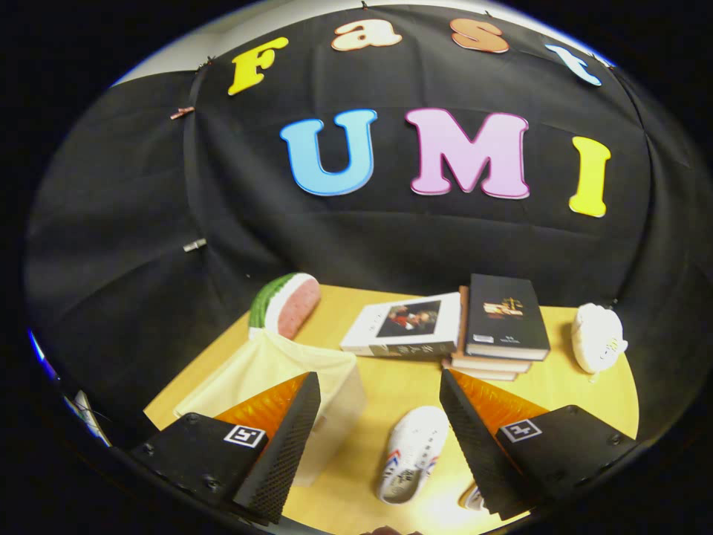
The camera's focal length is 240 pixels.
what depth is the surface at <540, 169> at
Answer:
50.8 centimetres.
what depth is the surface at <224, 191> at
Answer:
86.0 centimetres.
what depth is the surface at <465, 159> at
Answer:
58.2 centimetres.
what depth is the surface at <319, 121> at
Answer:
64.7 centimetres.
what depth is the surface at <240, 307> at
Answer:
106.1 centimetres.
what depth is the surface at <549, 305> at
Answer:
68.2 centimetres.
